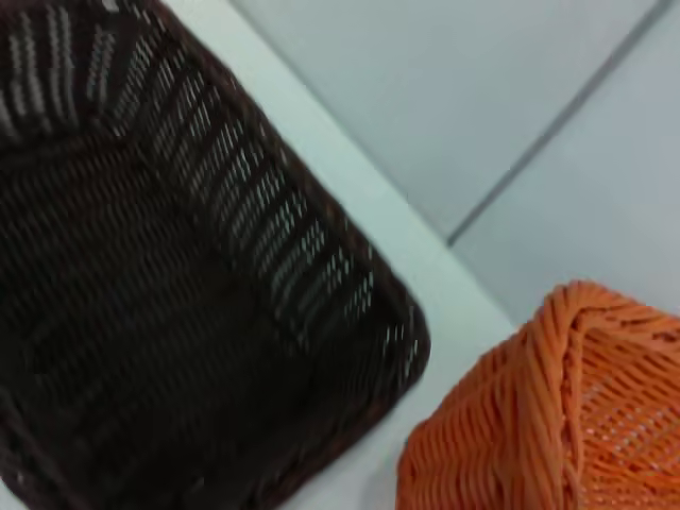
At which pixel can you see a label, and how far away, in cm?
I can't spot any label.
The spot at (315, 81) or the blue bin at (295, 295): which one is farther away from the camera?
The camera can't see the blue bin from here.
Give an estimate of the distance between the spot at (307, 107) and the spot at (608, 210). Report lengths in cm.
approximately 24.9 centimeters
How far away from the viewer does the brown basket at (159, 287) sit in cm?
approximately 38.7 centimeters
